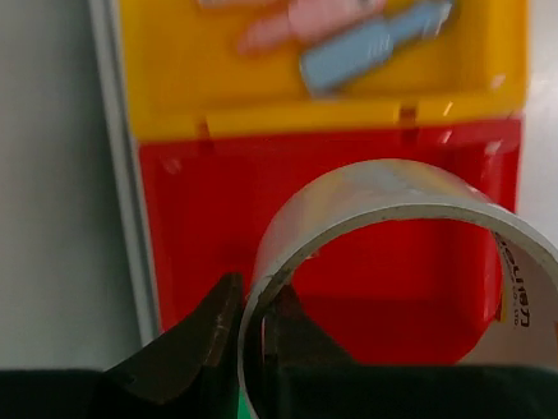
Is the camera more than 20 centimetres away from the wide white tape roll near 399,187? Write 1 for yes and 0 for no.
0
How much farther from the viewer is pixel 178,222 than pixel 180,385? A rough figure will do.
around 21 centimetres
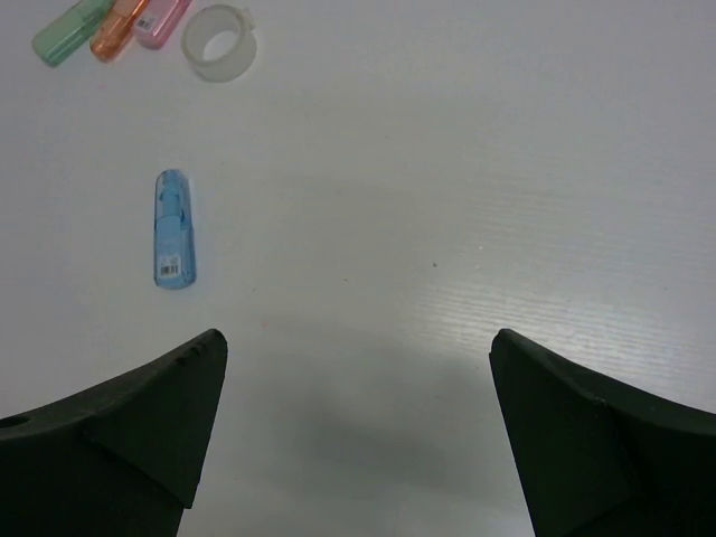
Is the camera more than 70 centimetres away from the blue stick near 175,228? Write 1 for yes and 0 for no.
0
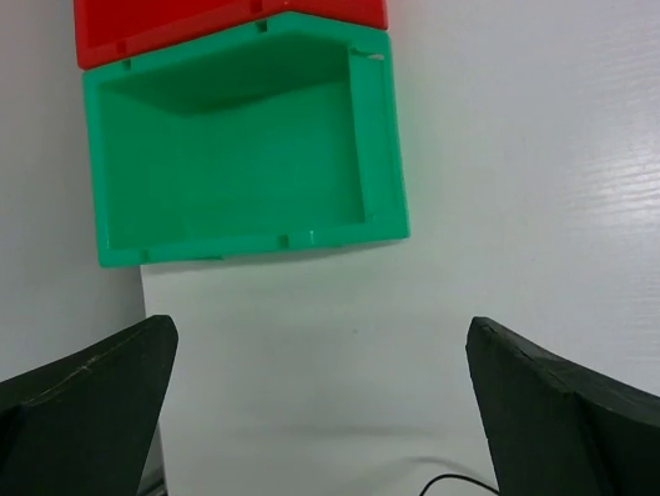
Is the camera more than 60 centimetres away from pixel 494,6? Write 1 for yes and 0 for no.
0
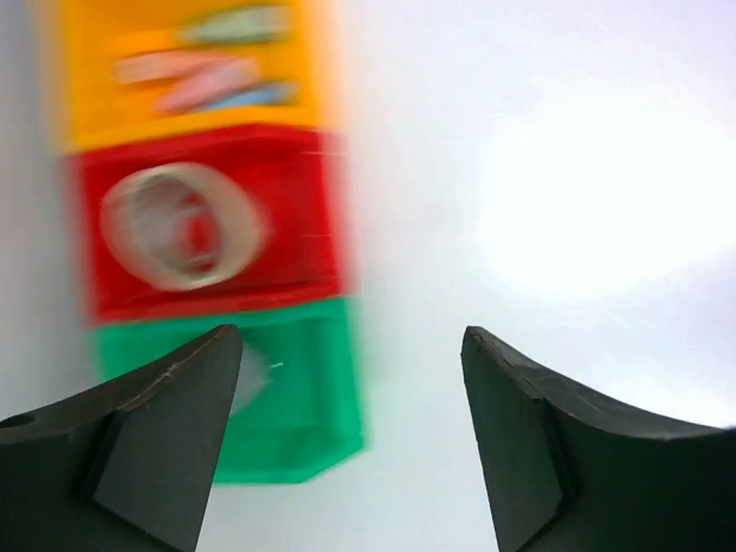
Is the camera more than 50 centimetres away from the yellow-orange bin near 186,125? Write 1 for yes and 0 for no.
0
